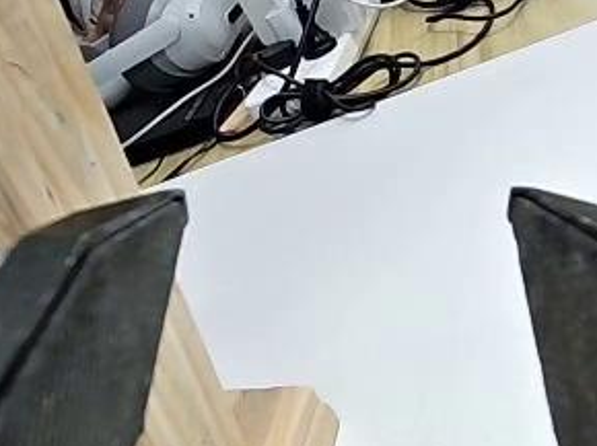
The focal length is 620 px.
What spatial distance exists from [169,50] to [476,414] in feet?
1.727

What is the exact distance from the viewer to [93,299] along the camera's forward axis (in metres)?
0.074

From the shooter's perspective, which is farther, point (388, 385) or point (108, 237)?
point (388, 385)

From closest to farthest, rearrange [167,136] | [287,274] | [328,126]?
[287,274], [328,126], [167,136]

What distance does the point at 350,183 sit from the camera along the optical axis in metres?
0.408

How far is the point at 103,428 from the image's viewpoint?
0.078 meters

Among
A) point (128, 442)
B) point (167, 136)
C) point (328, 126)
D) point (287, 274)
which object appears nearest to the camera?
point (128, 442)

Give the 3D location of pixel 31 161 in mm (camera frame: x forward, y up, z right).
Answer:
(144, 14, -59)

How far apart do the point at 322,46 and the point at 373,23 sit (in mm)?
98

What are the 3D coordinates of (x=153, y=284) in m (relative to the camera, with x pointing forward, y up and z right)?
(0.094, -0.009, -0.021)

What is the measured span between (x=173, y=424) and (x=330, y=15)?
45.7cm

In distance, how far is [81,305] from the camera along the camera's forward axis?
0.235ft

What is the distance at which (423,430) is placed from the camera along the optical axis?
246 millimetres

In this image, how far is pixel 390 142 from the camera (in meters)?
0.422

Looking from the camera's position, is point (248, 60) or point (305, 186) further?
point (248, 60)

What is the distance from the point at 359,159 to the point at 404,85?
0.106 meters

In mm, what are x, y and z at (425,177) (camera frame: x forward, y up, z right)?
(371, 27, 77)

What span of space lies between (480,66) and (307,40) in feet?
0.595

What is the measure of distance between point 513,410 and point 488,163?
0.160 m

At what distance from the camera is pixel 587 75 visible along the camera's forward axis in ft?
1.206

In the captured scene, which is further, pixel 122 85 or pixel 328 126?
pixel 122 85

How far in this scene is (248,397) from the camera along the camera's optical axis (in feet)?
0.881

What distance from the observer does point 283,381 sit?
303mm
